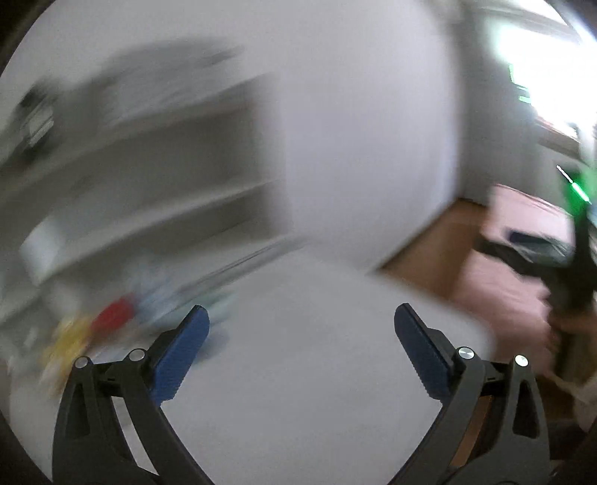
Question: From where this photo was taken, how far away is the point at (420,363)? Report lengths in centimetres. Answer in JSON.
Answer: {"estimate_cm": 6.8}

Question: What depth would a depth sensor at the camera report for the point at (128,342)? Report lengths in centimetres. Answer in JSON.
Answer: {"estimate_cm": 27.2}

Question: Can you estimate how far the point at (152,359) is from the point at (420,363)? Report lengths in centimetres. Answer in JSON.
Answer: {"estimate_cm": 9.2}

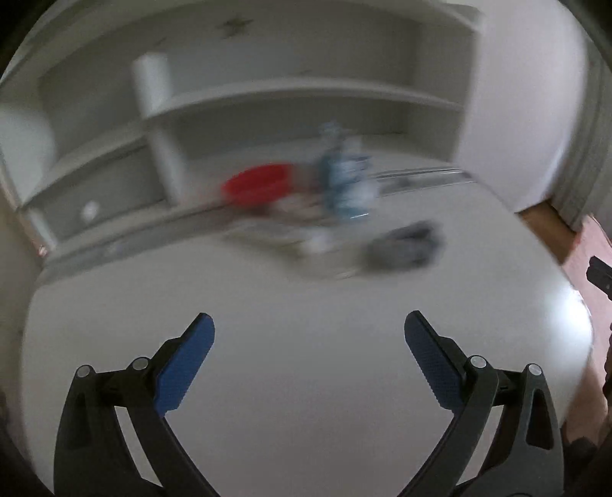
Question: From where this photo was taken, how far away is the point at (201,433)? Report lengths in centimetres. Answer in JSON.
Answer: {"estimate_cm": 13.0}

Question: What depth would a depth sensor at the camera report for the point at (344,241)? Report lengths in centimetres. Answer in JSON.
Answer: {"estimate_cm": 26.9}

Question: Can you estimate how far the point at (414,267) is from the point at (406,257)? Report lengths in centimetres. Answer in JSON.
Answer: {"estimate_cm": 1.6}

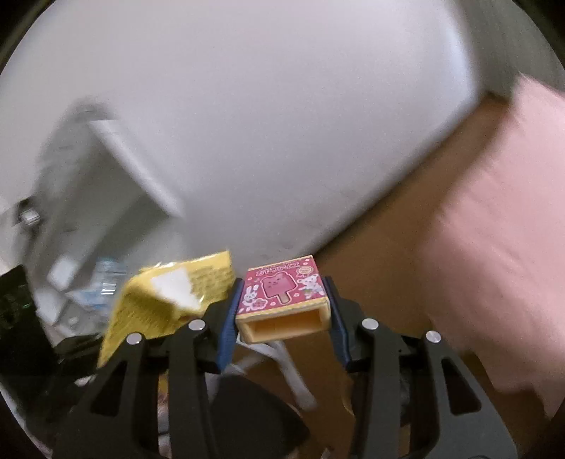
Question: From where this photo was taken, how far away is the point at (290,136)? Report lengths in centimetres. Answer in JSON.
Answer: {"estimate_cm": 72.7}

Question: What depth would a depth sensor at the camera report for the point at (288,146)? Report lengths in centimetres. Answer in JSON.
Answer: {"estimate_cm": 74.5}

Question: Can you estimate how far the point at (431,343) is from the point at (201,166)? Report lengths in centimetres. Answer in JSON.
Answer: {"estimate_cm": 70.9}

